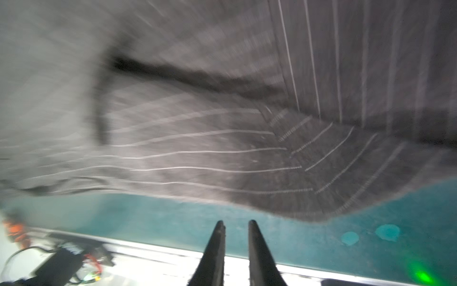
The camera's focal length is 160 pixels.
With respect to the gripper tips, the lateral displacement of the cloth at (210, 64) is 1.1 cm to the left.
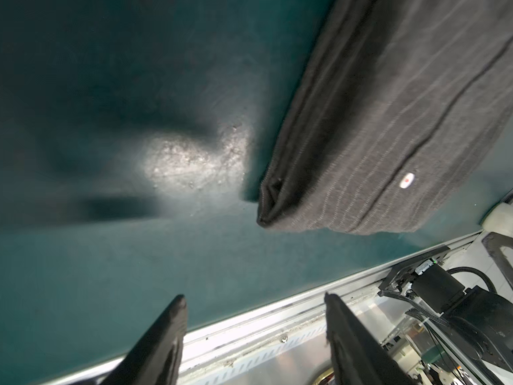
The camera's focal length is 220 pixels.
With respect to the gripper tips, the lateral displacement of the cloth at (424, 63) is 7.3 cm to the right.
